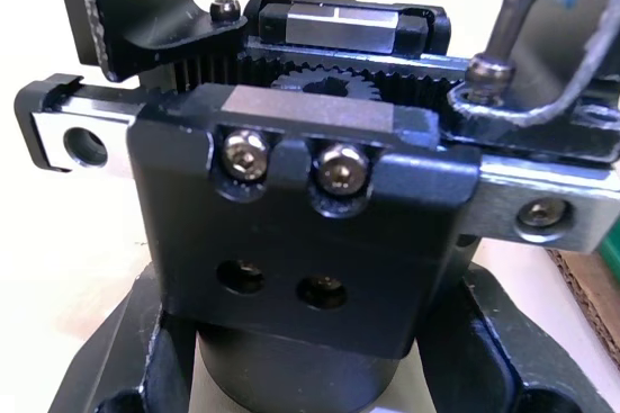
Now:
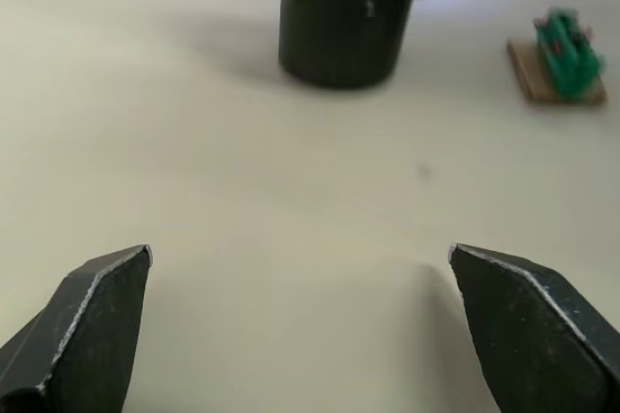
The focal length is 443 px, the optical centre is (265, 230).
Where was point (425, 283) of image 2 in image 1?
out of view
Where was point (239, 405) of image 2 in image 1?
out of view
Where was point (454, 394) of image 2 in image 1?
out of view
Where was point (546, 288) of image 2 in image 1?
on the gripper
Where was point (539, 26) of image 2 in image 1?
[616, 233]
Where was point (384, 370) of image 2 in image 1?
out of view
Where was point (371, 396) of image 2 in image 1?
out of view
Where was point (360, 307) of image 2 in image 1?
out of view
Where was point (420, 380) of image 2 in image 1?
out of view
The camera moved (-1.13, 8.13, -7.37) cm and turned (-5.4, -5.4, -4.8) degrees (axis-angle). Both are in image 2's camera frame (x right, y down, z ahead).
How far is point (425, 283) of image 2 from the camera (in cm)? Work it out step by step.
In image 1: out of view, so can't triangulate
Estimated depth ≈ 10.7 cm
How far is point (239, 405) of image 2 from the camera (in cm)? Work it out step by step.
In image 1: out of view, so can't triangulate
Estimated depth ≈ 8.8 cm
